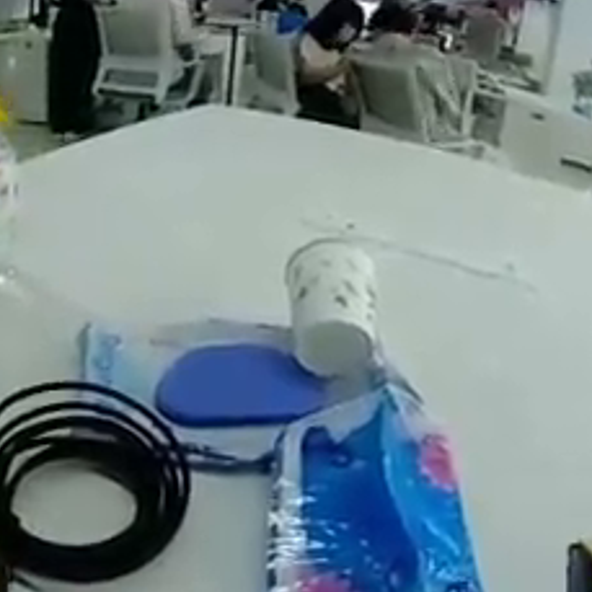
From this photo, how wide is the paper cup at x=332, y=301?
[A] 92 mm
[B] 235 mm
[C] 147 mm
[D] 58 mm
D
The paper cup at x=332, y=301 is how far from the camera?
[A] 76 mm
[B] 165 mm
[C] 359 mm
C
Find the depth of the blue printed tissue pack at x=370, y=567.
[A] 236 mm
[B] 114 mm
A
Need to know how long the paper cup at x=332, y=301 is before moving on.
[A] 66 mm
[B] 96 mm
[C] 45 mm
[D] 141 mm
B
